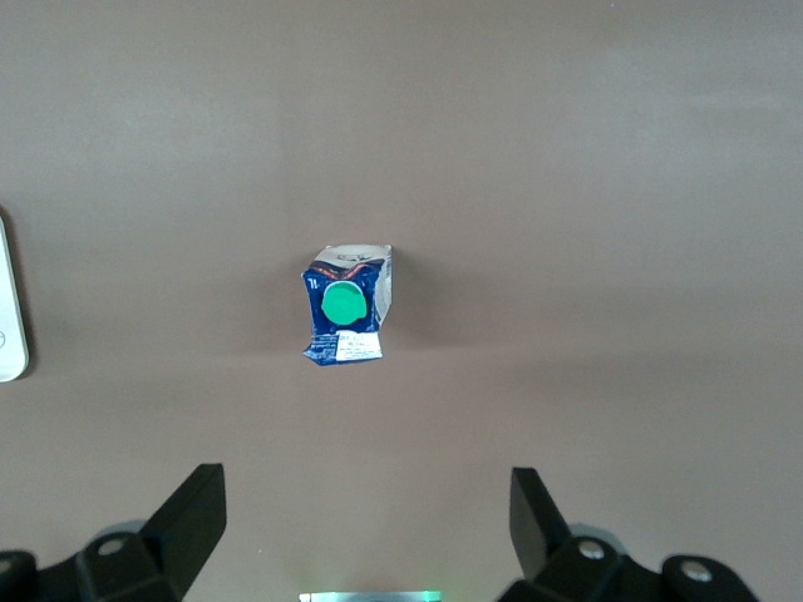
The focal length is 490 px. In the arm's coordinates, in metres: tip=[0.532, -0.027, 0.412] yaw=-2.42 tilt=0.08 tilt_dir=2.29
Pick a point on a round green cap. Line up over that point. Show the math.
Round green cap: at (344, 306)
Where the gripper would land: (390, 296)
Error right in the picture: about -0.033 m
Error up in the picture: about 0.016 m (measured in the arm's xy plane; from this camera angle, the point appears below the landing spot)
Picture right, in the arm's axes = (cos(yaw), sin(yaw)) = (cos(-2.42), sin(-2.42)) = (-0.751, -0.661)
Picture up, in the arm's axes = (-sin(yaw), cos(yaw)) = (0.661, -0.751)
Move = error right * picture right + error up * picture up = -0.033 * (-0.751, -0.661) + 0.016 * (0.661, -0.751) = (0.035, 0.010) m
Goal = tip + move = (0.532, -0.027) + (0.035, 0.010) = (0.567, -0.017) m
Length of the move = sqrt(0.035^2 + 0.010^2) = 0.036 m
Lined up before the move (within 0.02 m)? 0.036 >= 0.02, so no
